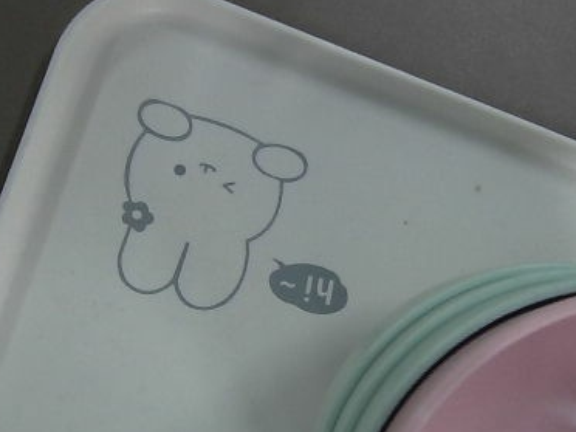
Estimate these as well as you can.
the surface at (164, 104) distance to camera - 9 in
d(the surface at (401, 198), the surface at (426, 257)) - 1 in
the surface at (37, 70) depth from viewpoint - 9 in
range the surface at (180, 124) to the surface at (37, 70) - 2 in
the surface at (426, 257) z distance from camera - 10 in
